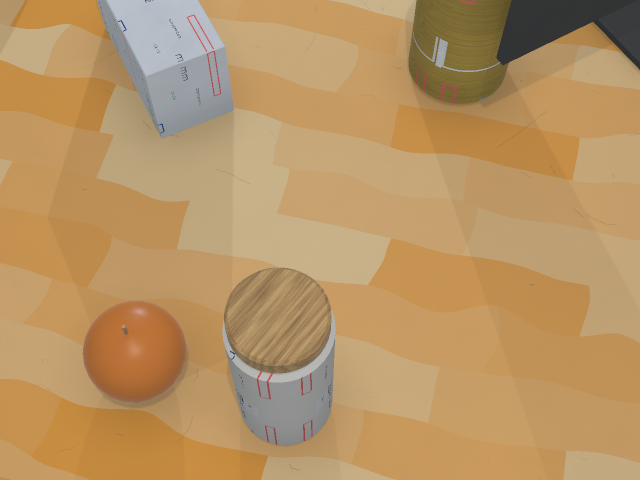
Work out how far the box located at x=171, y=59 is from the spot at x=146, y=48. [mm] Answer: 22 millimetres.
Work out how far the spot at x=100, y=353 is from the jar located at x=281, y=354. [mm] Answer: 151 millimetres.
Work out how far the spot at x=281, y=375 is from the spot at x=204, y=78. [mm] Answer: 281 millimetres.
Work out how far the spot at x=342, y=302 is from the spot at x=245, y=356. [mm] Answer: 182 millimetres.
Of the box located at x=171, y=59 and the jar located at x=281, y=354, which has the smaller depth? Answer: The jar.
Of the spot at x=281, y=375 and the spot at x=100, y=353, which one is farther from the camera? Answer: The spot at x=100, y=353.
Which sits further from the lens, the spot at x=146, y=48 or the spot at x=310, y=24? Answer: The spot at x=310, y=24.
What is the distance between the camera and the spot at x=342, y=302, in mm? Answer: 631 millimetres.
